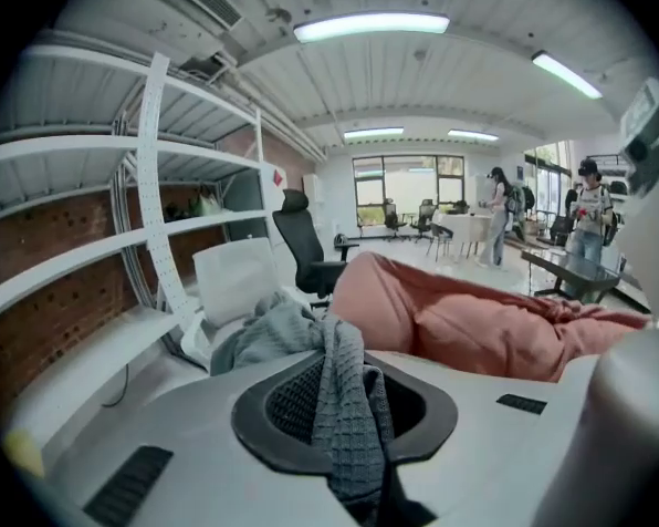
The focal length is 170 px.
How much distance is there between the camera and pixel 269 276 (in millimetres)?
964

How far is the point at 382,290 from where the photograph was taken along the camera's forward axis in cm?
23.2

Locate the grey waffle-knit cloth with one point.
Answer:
(349,419)

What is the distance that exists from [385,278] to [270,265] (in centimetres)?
84.5

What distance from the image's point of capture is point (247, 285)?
3.028ft

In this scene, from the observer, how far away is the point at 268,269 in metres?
0.964

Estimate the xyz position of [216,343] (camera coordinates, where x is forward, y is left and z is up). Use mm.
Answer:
(763, 625, -435)

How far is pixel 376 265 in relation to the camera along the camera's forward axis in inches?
10.31

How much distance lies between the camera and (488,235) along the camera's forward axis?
7.355 feet

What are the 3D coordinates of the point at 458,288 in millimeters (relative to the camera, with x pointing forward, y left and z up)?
(201, -184, -35)

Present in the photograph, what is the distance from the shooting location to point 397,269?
0.251m

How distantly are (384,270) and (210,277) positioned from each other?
0.954 m

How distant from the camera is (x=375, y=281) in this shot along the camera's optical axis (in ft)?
0.797
